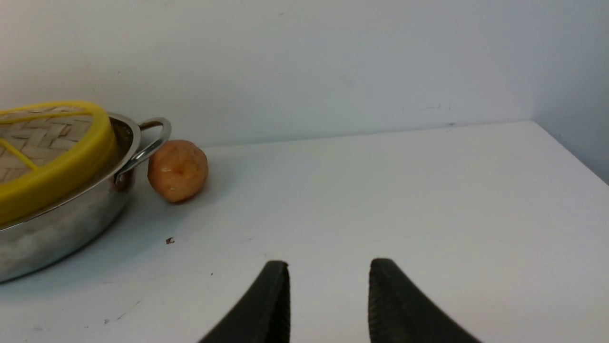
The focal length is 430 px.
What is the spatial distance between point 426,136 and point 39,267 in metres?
0.447

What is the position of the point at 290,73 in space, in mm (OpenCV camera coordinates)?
(-17, -130, 548)

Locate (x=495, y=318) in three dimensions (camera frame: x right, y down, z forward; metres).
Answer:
(0.133, 0.099, 0.302)

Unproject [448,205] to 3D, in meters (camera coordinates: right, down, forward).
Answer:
(0.141, 0.029, 0.420)

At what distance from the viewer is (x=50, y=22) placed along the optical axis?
51.2cm

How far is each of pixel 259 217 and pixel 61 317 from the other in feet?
0.606

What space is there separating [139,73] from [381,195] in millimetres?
341

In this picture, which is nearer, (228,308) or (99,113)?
(228,308)

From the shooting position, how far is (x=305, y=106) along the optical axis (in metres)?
0.573

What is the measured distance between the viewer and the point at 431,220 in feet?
1.318

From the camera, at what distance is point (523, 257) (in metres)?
0.352

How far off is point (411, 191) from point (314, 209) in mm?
104

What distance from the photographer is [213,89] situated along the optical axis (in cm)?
56.1

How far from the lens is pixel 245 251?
1.266 feet

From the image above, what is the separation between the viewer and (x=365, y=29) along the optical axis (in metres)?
0.517

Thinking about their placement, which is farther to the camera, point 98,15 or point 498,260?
point 98,15

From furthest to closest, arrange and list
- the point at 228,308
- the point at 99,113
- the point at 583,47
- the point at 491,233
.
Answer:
the point at 583,47 → the point at 99,113 → the point at 491,233 → the point at 228,308

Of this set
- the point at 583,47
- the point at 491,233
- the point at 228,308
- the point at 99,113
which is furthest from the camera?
the point at 583,47

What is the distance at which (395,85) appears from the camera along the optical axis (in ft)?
1.822

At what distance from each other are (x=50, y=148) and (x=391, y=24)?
1.281ft

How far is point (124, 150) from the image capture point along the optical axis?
43.5 centimetres

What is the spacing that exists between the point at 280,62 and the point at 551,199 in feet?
1.107

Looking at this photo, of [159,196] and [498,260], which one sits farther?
[159,196]
